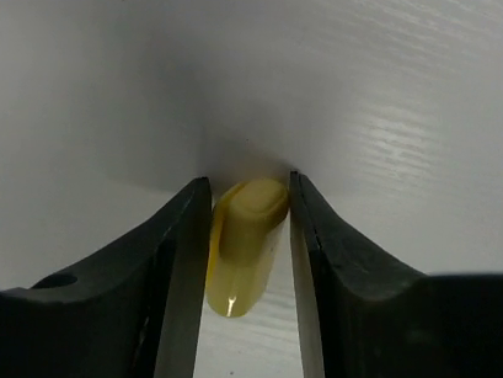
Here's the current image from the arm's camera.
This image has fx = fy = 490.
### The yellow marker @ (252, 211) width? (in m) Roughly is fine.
0.02 m

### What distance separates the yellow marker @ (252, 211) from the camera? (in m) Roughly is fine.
0.14 m

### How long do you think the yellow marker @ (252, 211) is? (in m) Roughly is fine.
0.04 m

